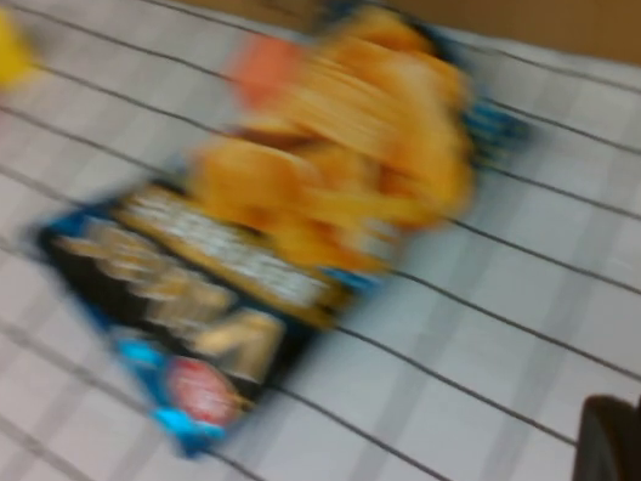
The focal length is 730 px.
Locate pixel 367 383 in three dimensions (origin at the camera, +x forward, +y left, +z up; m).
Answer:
(0.337, -0.022, -0.066)

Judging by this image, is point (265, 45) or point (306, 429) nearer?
point (306, 429)

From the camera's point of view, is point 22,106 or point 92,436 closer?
point 92,436

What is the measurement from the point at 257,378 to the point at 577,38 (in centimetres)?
26.0

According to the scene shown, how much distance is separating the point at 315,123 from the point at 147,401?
0.144m

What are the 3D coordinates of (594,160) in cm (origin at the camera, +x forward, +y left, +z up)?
(38.4, -14.3, 4.1)

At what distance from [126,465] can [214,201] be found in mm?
127

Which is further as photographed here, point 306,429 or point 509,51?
point 509,51

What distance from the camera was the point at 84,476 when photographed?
338mm

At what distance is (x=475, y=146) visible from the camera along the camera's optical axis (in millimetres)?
364

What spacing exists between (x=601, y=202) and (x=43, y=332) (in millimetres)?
292

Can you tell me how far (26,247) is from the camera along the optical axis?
0.418m

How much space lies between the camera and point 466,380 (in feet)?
1.082

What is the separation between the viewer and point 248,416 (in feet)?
1.049

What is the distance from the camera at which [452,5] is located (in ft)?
1.405

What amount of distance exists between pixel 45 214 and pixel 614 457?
0.389 metres

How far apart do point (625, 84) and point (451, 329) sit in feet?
0.586

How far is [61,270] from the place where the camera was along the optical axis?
0.354m

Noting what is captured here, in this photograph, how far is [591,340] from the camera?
33.0 centimetres

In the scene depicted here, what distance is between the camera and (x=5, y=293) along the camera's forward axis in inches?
15.88

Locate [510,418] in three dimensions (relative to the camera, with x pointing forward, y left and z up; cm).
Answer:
(31.7, -8.2, -7.7)
